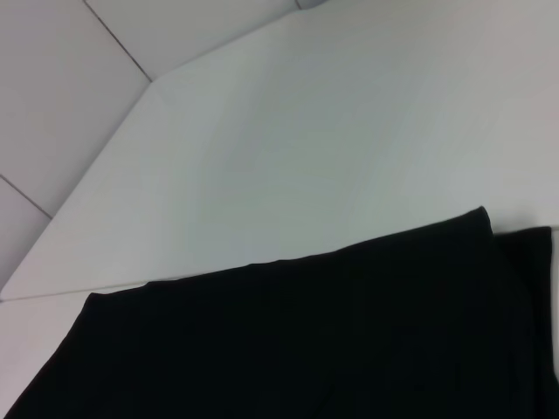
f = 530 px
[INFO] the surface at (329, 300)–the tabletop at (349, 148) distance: 20 cm
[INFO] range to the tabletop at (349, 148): 58 cm
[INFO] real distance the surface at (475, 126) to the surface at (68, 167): 80 cm
